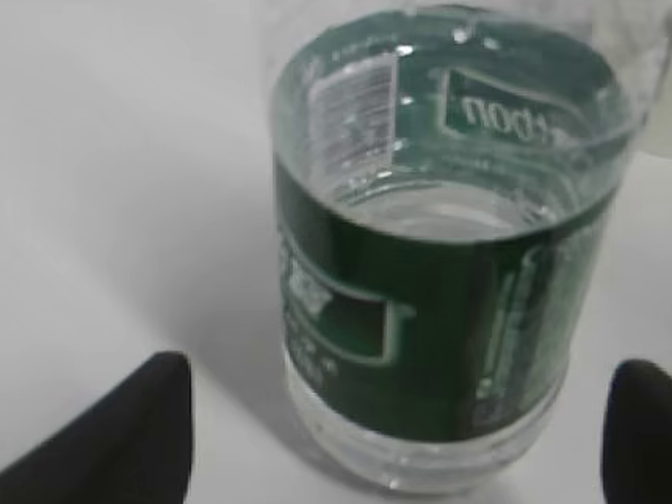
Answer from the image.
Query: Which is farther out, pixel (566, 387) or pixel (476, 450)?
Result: That's pixel (566, 387).
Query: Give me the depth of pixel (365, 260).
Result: It's roughly 10.9 centimeters from the lens.
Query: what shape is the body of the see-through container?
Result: roughly cylindrical
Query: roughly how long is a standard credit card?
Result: A standard credit card is about 85.6 mm long.
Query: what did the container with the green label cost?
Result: I can't tell its price from the photo.
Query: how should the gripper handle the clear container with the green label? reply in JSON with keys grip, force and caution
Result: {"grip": "close on opposite sides of the labelled body", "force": "gentle", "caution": "keep it upright in case there is liquid inside, and avoid squashing the thin walls"}
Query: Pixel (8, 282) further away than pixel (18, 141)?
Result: nope
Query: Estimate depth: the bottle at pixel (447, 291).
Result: Close to 11.0 centimeters.
